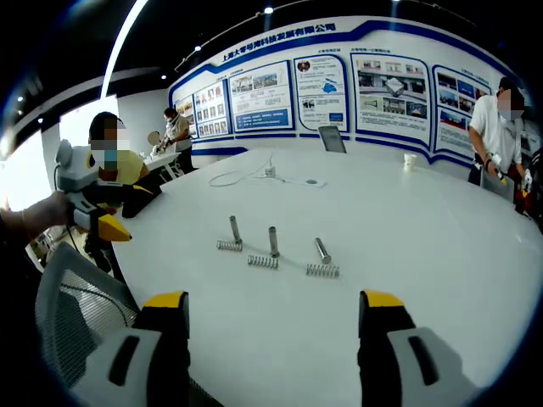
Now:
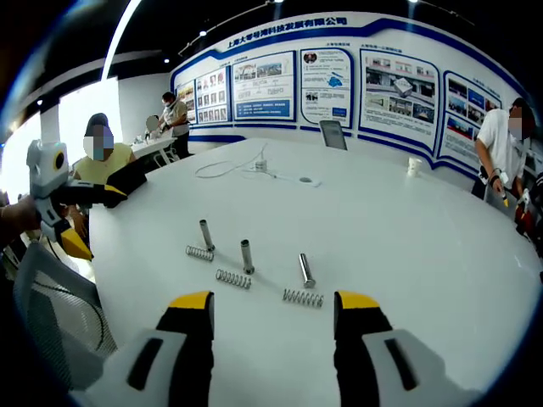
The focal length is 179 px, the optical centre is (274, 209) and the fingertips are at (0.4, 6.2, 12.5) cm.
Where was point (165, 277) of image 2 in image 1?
[200, 268]
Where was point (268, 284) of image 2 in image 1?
[291, 264]
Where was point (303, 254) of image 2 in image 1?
[318, 238]
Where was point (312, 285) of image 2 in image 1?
[329, 260]
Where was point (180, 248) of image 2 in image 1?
[211, 244]
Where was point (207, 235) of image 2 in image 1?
[236, 229]
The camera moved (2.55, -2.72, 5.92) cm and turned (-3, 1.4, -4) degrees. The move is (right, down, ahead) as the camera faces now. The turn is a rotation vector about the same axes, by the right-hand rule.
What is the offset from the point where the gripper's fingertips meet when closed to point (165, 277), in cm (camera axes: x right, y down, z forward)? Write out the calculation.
In image 1: (200, 268)
Lens distortion: too large to triangulate
Estimated depth ~ 22.8 cm
Right of the camera ~ -17.1 cm
Down from the camera ~ 10.7 cm
From the fingertips = (right, down, depth) - fingertips = (-17.1, 10.7, 22.8) - (0.4, 6.2, 12.5) = (-17.5, 4.5, 10.3) cm
Between the fingers? no
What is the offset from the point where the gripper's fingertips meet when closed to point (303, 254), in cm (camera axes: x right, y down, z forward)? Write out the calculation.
In image 1: (318, 238)
Lens distortion: small
With the camera's turn undone = (318, 238) rotated by (3, -1.4, 4) degrees = (311, 231)
Disparity in y = 231 - 254 = -23 px
Pixels from centre = 231 - 209 = 22 px
Depth = (focal length * move down - pixels from centre * move ahead) / disparity = (179 * (-2.72) - 22 * 5.92) / (-23) = (-486.88 - 130.24) / (-23) = -617.12 / (-23) = 26.8 cm
Right of the camera ~ 4.4 cm
Down from the camera ~ 7.0 cm
From the fingertips = (right, down, depth) - fingertips = (4.4, 7.0, 26.8) - (0.4, 6.2, 12.5) = (4.0, 0.8, 14.3) cm
Between the fingers? no
